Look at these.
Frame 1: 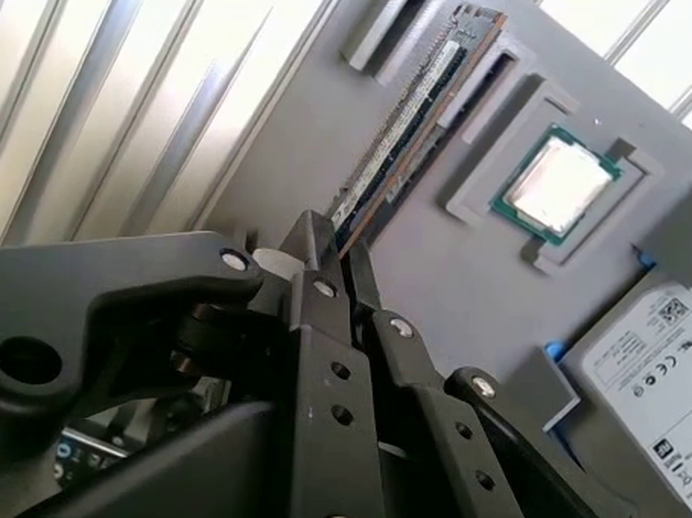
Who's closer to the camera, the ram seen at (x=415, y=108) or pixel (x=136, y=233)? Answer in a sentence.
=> The ram seen at (x=415, y=108) is the nearer one.
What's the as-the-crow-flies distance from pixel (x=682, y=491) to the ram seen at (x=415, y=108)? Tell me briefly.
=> Best guess: 16.7 centimetres.
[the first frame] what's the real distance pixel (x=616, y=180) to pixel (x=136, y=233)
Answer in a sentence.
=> They're about 19.0 centimetres apart.
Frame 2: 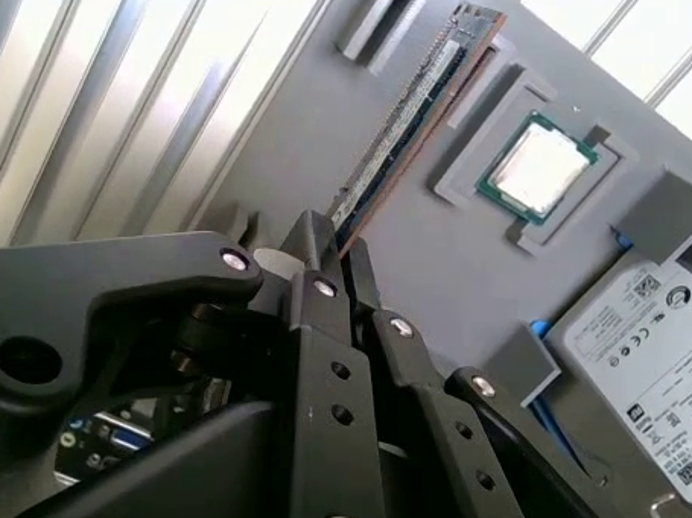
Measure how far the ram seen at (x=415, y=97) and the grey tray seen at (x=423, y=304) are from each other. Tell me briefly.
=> Looks like 15.9 centimetres.
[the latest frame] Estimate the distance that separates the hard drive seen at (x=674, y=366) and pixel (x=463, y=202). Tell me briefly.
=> Just about 10.2 centimetres.
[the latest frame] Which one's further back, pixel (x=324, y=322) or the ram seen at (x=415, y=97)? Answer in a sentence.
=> I'd go with the ram seen at (x=415, y=97).
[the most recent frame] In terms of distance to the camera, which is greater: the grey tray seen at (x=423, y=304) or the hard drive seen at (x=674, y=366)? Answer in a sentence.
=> The grey tray is further.
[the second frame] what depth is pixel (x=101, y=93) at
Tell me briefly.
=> 23.3 centimetres or so.
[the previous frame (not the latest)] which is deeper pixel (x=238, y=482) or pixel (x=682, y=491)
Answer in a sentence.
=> I'd go with pixel (x=682, y=491).
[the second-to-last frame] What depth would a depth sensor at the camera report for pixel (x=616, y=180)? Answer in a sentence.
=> Pixel (x=616, y=180) sits about 23.9 centimetres away.
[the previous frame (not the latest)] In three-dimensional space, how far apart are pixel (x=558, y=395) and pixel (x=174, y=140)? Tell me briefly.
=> 18.9 centimetres or so.
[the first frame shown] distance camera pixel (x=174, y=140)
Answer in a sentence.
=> Pixel (x=174, y=140) sits about 22.5 centimetres away.
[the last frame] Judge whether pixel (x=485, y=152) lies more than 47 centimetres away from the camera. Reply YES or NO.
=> NO.
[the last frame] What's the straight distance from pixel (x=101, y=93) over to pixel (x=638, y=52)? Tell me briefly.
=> About 21.7 centimetres apart.
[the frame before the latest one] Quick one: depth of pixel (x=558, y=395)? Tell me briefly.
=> Roughly 25.9 centimetres from the viewpoint.
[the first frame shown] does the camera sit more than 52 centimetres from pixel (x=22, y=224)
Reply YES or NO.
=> NO.
